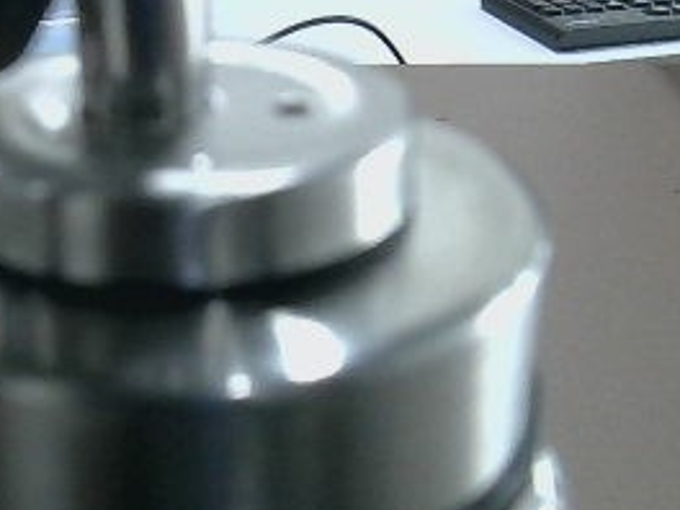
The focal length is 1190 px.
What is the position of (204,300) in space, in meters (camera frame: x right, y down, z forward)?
(-0.010, 0.003, 0.091)

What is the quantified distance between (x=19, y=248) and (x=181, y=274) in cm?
1.3

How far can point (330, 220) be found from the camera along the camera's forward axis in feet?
0.310

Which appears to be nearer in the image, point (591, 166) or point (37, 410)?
point (37, 410)

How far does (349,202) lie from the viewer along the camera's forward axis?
3.75 inches

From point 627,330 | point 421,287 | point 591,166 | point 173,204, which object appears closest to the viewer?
point 173,204

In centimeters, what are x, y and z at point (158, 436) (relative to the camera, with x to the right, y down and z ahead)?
(-1.4, 1.4, 9.1)

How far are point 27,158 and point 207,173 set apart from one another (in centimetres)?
1.4

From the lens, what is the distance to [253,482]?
3.90 inches

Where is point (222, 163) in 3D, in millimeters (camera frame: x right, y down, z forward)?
(-9, -7, 88)

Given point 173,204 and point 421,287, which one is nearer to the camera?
point 173,204

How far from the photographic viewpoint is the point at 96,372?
8.9 centimetres

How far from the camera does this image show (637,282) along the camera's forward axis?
434mm

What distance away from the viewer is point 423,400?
135 mm

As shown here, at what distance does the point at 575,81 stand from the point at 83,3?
56.1 cm

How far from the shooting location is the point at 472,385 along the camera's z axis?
166 mm

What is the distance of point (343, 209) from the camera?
9.5 centimetres

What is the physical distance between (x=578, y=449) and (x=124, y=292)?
0.271 meters

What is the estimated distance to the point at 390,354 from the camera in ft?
0.373

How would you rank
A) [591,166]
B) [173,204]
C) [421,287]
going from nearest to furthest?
1. [173,204]
2. [421,287]
3. [591,166]

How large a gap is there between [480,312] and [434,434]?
0.050 meters

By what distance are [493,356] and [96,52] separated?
11.6cm

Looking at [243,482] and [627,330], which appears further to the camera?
[627,330]
